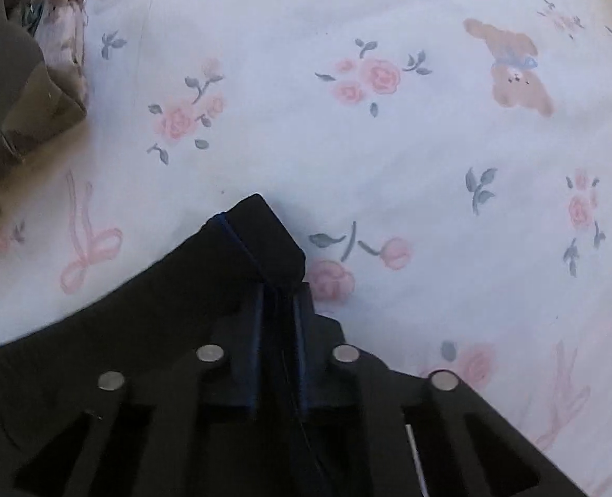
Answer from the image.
**Question:** depth from camera for the surface at [174, 211]
Reply in plain English.
**Answer:** The distance from the camera to the surface at [174, 211] comes out to 3.9 in.

**Question:** Estimate how far from the lens the surface at [298, 357] is. Reply in plain English.
**Answer:** The camera is separated from the surface at [298, 357] by 3.1 in.

**Question:** What's the z-distance of the white floral sheet at [325, 134] from the camera? Reply in plain English. Not visible? Then just say "absent".
**Answer:** The photo places the white floral sheet at [325, 134] at a depth of 4.0 in.

